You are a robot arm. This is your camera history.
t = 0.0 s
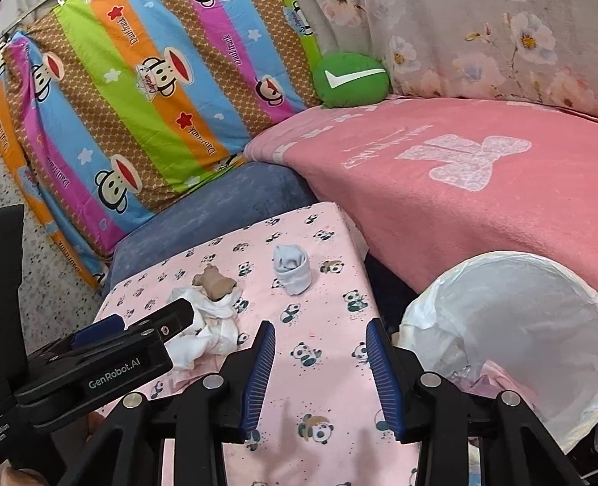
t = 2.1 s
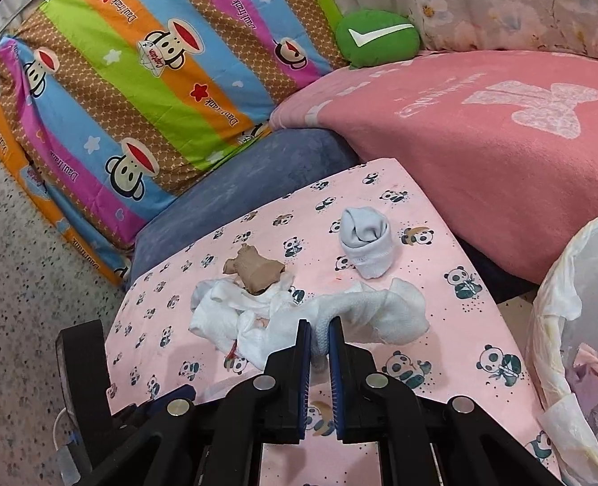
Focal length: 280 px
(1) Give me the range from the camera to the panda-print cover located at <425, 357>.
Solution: 6.7 inches.
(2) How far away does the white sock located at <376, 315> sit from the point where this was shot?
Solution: 5.3 inches.
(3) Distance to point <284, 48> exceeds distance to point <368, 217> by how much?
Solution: 25.0 inches.
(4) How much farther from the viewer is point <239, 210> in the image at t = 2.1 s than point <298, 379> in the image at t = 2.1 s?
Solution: 23.0 inches.
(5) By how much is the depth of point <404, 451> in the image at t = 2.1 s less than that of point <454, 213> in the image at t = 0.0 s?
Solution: 11.8 inches.
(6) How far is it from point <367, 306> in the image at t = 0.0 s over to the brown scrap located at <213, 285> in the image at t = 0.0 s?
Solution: 8.9 inches.
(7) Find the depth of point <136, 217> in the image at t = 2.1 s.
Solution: 34.5 inches.
